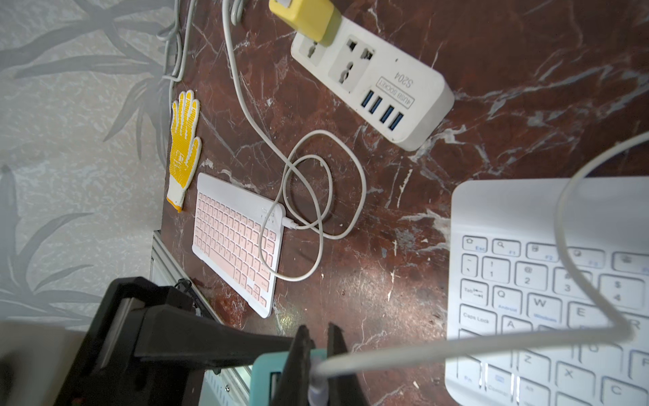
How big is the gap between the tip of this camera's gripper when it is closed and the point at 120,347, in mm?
87

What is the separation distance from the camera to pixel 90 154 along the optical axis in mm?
496

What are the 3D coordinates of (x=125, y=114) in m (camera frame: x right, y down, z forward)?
(-0.436, -0.191, 0.519)

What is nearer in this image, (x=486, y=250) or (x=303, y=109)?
(x=486, y=250)

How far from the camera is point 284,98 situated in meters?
0.29

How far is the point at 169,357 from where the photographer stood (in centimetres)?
9.9

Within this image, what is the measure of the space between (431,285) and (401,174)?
0.286ft

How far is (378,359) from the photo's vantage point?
76 millimetres

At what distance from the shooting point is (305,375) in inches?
2.67

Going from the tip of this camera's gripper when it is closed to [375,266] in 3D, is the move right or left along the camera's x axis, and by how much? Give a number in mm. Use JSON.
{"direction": "right", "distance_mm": 53}

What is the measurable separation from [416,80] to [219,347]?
187 millimetres

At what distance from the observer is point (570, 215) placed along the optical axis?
0.13m

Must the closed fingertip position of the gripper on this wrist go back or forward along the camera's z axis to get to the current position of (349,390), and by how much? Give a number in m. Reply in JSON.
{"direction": "back", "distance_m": 0.033}

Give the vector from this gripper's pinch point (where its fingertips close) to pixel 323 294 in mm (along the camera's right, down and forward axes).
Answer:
(7, 41, 155)

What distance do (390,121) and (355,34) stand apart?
0.08 meters

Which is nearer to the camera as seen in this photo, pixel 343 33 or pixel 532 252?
pixel 532 252

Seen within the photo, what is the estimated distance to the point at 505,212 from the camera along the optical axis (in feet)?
0.49

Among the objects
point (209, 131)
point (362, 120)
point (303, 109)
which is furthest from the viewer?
point (209, 131)

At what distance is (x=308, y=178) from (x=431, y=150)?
0.429 ft

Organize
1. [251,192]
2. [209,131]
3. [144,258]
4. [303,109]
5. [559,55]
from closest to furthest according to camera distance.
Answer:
[559,55], [303,109], [251,192], [209,131], [144,258]

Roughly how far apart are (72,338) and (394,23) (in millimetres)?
284

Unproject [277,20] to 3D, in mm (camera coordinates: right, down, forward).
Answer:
(-51, -221, 293)

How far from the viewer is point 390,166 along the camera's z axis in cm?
20.0

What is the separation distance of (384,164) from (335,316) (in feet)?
0.50

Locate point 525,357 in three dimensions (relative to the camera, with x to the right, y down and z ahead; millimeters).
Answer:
(131, 89, 143)

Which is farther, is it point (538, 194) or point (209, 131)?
point (209, 131)

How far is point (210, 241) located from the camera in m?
0.41
